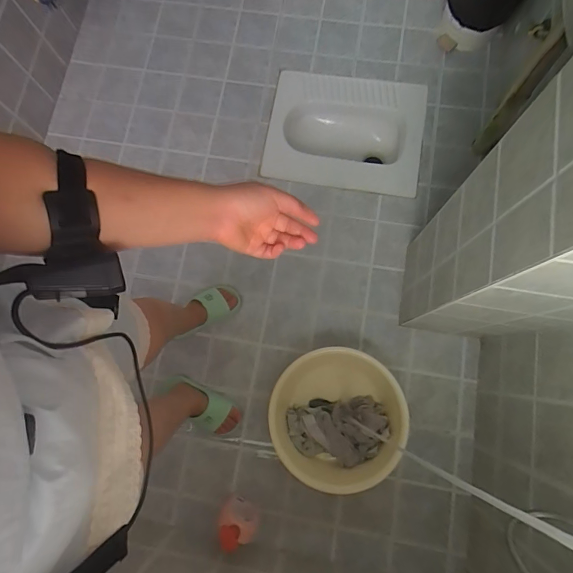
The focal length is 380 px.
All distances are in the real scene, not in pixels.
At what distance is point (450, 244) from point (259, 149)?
0.739 metres

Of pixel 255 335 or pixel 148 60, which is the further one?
pixel 148 60

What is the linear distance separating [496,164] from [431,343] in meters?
0.610

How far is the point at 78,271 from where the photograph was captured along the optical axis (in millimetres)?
306

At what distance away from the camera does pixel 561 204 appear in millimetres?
430

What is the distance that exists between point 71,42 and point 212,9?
0.466 metres

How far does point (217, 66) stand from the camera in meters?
1.296

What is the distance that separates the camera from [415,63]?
1306 millimetres

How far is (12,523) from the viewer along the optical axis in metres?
0.230

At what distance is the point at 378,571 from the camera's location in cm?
100.1

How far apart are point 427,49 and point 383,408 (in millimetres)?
1218

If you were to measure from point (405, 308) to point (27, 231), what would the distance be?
927 millimetres

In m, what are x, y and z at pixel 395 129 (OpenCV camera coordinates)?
(0.380, -0.544, 1.327)

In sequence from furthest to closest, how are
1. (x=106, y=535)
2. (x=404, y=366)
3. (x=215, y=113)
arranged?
(x=215, y=113) → (x=404, y=366) → (x=106, y=535)

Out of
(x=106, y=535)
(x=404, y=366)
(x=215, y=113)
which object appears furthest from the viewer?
(x=215, y=113)

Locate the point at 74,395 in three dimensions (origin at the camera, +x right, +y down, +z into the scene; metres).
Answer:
(-0.186, 0.096, 0.336)

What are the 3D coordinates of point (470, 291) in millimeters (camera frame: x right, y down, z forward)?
(309, 9, 640)

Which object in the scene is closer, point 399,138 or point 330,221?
point 330,221

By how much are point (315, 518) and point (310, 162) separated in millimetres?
1036

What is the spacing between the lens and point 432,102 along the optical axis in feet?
4.239

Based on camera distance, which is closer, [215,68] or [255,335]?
[255,335]

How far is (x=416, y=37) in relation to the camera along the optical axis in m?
1.358

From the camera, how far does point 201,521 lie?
1.028 m
